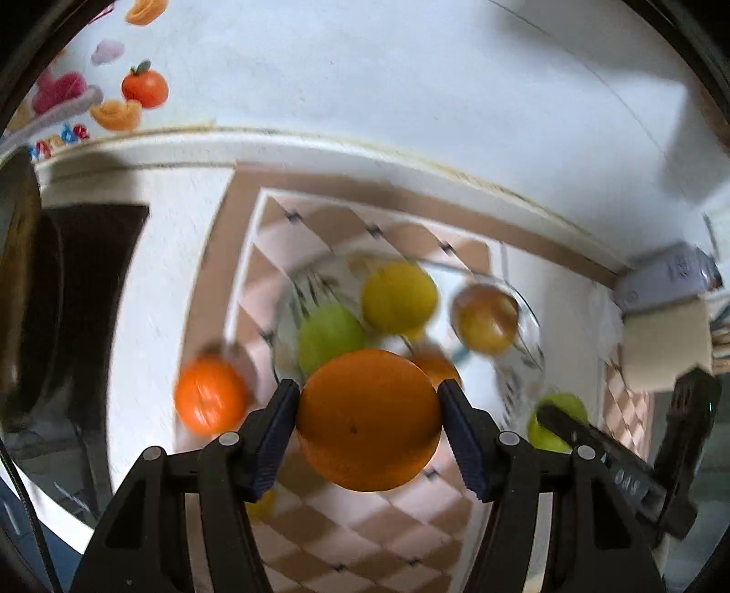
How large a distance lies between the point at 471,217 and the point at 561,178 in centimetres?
12.5

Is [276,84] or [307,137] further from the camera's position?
[307,137]

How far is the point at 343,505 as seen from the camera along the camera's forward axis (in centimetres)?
21.3

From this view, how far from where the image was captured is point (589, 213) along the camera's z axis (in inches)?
10.72

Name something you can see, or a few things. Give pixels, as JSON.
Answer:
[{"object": "colourful fruit poster", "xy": [114, 91]}]

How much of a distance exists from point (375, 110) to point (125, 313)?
30.5 centimetres

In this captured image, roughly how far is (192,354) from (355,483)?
19.6 centimetres

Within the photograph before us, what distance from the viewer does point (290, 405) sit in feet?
0.32

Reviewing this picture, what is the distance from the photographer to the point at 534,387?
25.2 centimetres

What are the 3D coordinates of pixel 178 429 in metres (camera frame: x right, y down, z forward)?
(-0.170, 0.108, 0.194)

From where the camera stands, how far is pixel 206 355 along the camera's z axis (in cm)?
21.6

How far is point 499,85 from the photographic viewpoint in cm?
14.9

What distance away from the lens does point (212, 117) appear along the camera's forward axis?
0.20 m

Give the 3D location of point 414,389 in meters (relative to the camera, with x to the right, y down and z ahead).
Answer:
(0.017, 0.029, 0.097)

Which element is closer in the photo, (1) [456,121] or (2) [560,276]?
(1) [456,121]

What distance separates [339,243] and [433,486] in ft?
0.86

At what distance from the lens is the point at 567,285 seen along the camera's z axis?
333 mm
